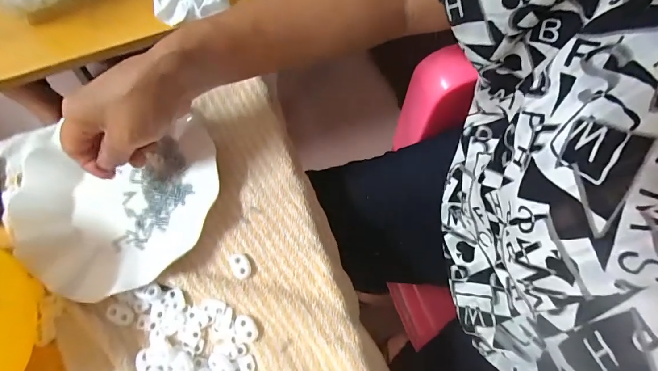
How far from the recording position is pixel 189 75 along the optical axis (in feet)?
0.847

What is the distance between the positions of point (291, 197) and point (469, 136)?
0.183 meters

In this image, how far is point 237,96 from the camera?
36.5cm

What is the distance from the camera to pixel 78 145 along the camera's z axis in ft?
0.884

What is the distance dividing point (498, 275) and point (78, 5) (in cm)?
55.4

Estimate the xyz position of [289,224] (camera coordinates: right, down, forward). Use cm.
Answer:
(-3.6, 3.5, 31.6)

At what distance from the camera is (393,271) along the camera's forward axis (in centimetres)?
44.1

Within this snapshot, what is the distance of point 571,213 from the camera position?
0.606 feet

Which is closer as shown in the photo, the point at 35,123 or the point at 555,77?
the point at 555,77

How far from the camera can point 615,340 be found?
17.7 centimetres

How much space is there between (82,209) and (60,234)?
0.028 meters

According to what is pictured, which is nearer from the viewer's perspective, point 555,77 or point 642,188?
point 642,188

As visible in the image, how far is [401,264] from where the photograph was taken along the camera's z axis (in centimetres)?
43.9

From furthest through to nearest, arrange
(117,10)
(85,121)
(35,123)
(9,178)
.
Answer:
1. (35,123)
2. (117,10)
3. (9,178)
4. (85,121)

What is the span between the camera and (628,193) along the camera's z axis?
0.533ft

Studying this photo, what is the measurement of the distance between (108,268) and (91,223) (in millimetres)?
52

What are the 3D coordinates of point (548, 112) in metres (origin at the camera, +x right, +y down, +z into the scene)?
(0.128, -0.043, 0.203)

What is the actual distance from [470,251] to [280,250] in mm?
178

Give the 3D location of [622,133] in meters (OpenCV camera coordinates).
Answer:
(0.135, -0.024, 0.160)

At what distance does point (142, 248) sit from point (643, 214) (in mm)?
348

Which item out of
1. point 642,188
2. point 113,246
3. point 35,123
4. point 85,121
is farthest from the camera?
point 35,123

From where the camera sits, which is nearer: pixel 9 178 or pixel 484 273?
pixel 484 273

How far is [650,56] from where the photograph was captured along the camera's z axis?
159 millimetres
